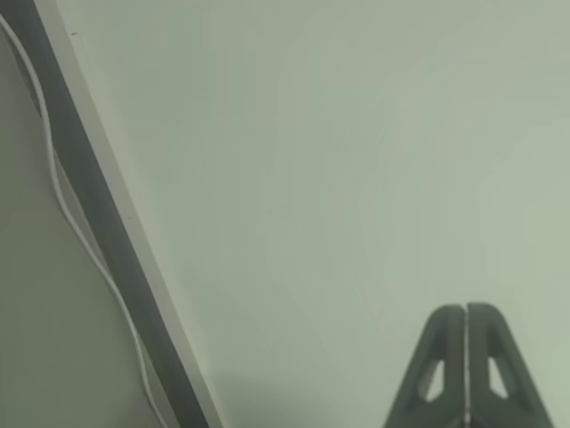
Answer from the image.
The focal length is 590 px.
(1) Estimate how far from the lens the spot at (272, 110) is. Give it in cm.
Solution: 70.3cm.
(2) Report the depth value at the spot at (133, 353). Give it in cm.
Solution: 89.6cm.
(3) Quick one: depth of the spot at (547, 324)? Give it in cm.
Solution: 70.0cm.
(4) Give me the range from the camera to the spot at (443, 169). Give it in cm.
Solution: 66.1cm.
